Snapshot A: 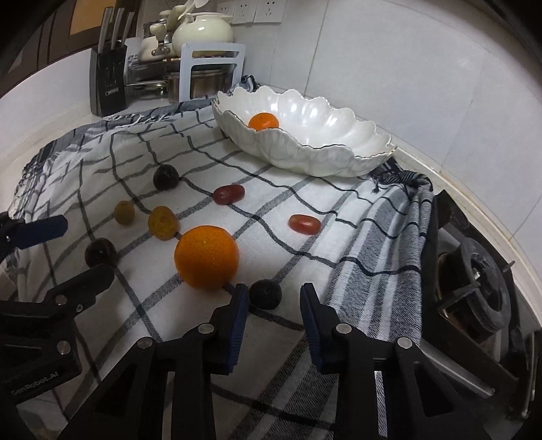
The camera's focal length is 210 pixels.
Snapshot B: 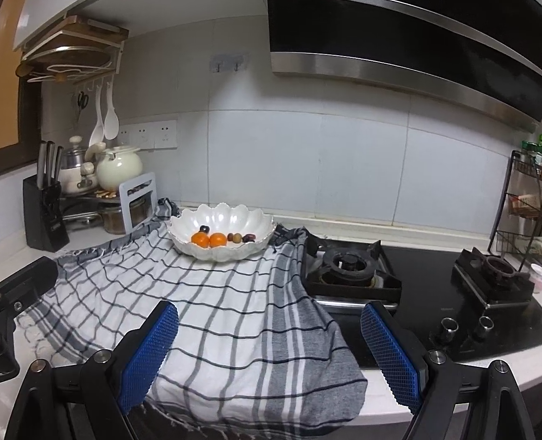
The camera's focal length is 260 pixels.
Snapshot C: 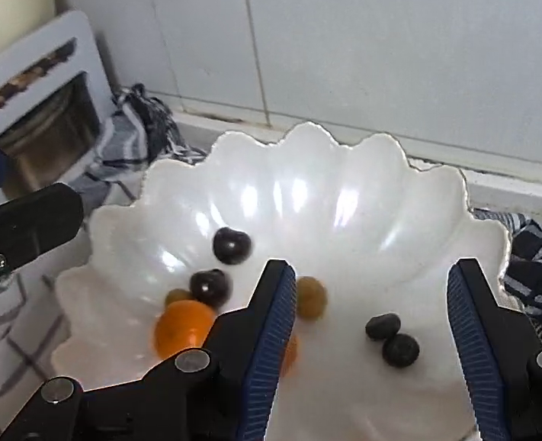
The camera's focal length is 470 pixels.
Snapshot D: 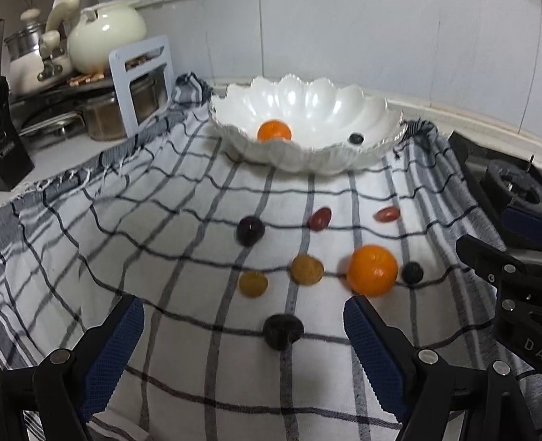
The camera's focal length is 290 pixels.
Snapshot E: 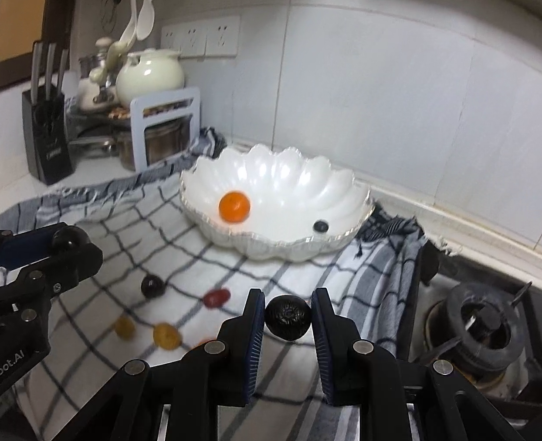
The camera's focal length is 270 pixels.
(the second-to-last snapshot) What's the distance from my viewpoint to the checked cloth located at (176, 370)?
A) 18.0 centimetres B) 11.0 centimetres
A) 18.0 centimetres
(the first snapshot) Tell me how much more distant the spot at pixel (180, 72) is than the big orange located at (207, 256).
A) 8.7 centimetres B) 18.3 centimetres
B) 18.3 centimetres
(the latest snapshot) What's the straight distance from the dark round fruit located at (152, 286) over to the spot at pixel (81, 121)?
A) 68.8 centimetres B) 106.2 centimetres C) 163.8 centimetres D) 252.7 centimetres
A) 68.8 centimetres
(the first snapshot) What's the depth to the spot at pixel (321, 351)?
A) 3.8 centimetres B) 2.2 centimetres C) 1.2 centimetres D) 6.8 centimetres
D) 6.8 centimetres
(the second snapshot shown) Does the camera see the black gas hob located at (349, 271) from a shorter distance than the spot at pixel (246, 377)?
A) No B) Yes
A) No
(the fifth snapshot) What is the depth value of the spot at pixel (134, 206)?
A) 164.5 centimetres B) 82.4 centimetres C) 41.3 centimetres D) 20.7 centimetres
C) 41.3 centimetres
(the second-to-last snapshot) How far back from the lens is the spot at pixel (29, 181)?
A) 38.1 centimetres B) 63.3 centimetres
A) 38.1 centimetres
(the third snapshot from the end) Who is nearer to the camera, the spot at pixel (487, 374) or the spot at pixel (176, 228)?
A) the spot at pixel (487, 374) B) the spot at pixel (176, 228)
A) the spot at pixel (487, 374)
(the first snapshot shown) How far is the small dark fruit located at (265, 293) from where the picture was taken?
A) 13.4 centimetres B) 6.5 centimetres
A) 13.4 centimetres
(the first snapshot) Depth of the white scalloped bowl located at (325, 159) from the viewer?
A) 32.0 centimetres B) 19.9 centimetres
B) 19.9 centimetres
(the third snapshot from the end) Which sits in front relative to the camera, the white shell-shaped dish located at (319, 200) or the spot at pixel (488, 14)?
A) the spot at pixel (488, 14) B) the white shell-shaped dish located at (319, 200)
A) the spot at pixel (488, 14)
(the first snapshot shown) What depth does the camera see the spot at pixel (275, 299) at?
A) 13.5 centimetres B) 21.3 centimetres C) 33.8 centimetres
A) 13.5 centimetres
